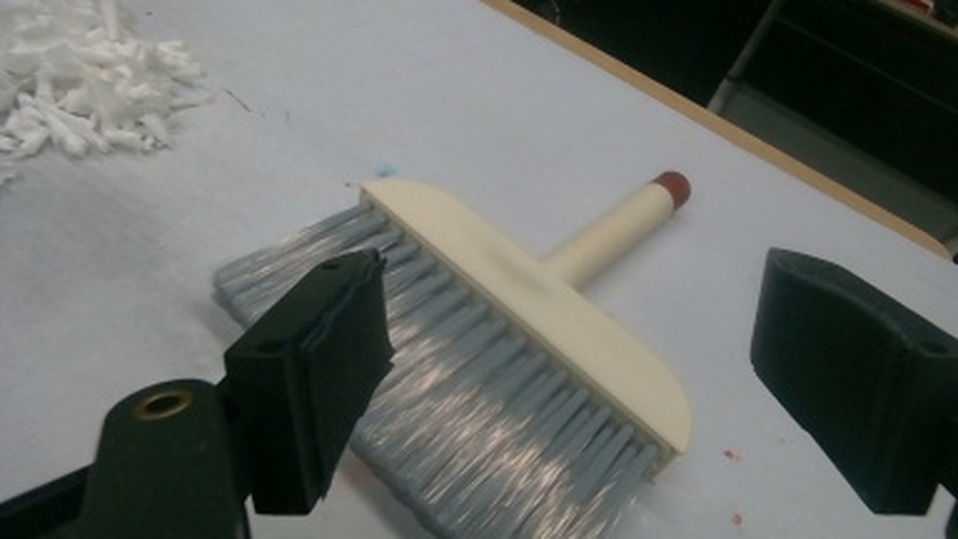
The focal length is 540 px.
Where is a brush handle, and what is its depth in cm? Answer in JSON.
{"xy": [629, 223], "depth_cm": 28.2}
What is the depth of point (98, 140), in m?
0.221
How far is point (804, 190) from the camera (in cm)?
41.8
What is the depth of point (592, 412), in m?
0.194
